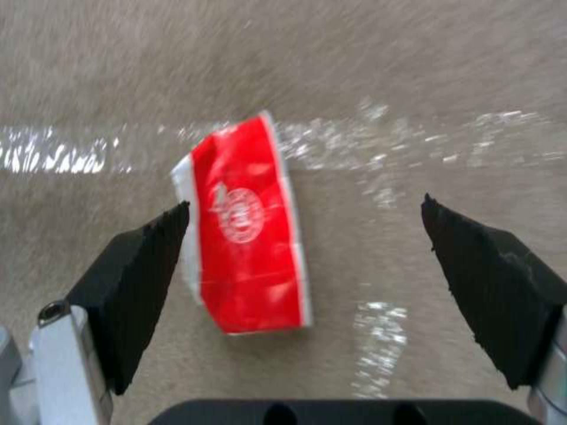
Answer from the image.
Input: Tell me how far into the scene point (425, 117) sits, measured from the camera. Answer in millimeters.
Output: 284mm.
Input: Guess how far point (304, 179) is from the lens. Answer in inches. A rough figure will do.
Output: 11in.
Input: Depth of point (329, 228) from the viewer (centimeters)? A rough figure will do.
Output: 28cm.
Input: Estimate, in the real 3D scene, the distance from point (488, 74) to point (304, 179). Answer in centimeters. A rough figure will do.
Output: 20cm.
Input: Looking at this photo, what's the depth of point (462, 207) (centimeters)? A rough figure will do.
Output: 26cm.
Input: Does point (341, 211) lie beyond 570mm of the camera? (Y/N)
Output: N.
